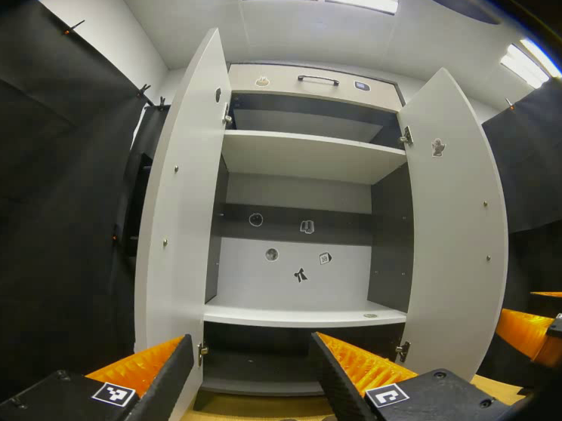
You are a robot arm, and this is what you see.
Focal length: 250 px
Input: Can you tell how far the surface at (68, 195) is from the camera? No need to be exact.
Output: 59 cm
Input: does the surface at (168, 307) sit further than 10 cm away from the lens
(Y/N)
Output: Y
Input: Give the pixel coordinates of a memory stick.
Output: I can't find the memory stick in this picture.
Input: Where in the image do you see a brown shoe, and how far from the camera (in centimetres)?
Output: There isn't a brown shoe in this view.
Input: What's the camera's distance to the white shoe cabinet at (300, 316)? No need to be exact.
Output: 45 cm
